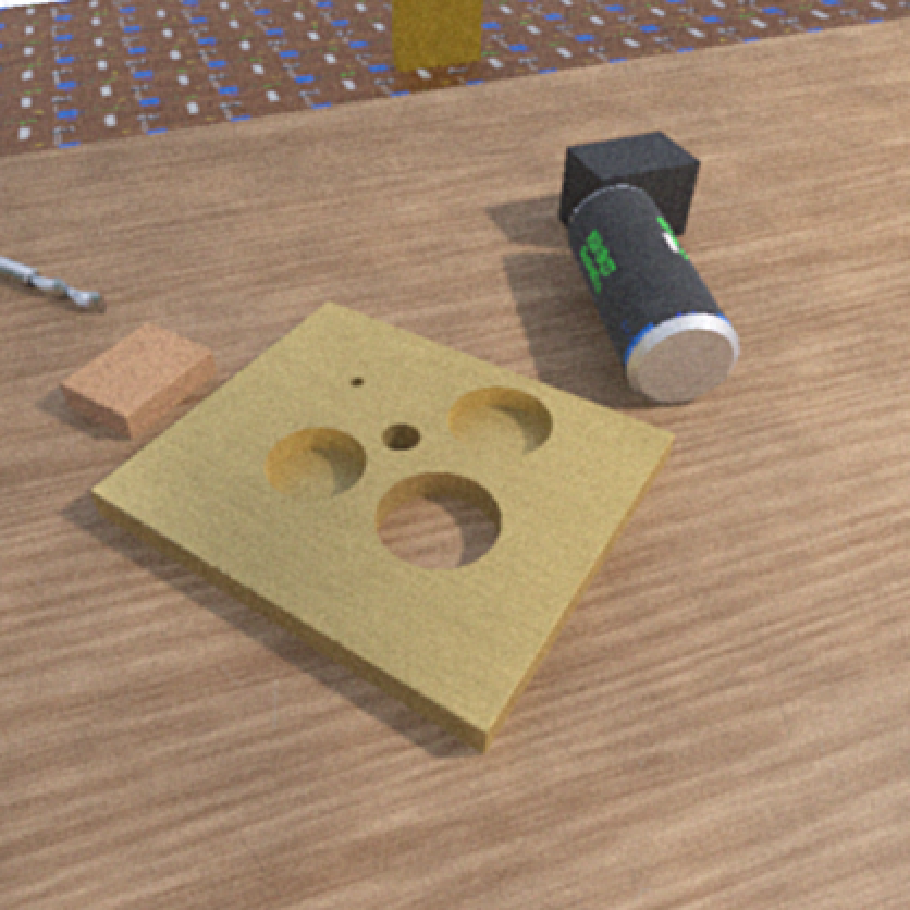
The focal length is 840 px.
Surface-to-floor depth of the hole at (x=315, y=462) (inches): 0.6
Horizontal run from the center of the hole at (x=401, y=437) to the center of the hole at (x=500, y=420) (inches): 1.8
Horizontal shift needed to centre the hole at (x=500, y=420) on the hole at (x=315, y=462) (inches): 3.4
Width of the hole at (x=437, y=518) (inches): 2.1
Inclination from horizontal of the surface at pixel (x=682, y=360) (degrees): 90
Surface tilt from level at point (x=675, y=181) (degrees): 90
